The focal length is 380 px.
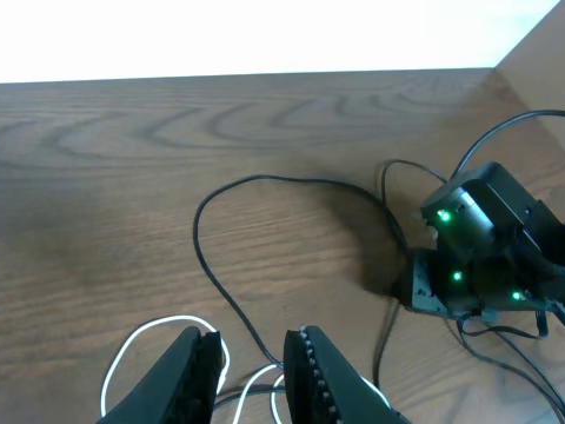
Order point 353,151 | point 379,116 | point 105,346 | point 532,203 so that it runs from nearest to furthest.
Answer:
point 532,203 → point 105,346 → point 353,151 → point 379,116

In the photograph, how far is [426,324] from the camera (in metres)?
0.501

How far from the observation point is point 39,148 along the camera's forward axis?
0.417m

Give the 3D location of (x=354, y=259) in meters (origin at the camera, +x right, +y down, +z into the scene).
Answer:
(0.094, 0.062, 0.510)

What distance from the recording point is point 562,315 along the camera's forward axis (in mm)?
308

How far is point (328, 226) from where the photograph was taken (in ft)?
1.710

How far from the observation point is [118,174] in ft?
1.439

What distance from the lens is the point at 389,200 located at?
1.941ft

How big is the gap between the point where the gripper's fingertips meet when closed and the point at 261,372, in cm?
32.2

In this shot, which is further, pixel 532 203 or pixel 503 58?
pixel 503 58

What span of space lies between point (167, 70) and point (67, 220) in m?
0.272

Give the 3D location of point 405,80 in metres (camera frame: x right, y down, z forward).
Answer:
(0.246, -0.265, 0.789)

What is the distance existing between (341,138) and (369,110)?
0.357 feet

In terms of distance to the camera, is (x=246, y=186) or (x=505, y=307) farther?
(x=246, y=186)

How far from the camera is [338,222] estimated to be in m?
0.531

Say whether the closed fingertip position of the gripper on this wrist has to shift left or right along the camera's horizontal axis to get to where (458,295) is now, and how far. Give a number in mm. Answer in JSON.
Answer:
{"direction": "right", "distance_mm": 175}

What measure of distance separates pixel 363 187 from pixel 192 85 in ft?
0.975

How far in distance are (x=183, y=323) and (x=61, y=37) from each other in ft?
1.189

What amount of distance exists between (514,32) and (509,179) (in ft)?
2.460

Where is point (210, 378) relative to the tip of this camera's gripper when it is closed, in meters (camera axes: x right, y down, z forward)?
(-0.009, 0.007, -0.003)

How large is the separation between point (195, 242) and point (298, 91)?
1.119 ft

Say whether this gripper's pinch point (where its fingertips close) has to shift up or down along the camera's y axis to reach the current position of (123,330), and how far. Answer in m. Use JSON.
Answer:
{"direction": "down", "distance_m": 0.080}

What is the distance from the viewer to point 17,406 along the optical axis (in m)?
0.296

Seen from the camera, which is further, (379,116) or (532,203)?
(379,116)

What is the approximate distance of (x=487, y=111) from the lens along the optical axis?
851 millimetres

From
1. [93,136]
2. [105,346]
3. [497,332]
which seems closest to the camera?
[105,346]

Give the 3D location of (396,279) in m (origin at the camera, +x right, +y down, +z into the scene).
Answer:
(0.149, 0.089, 0.518)
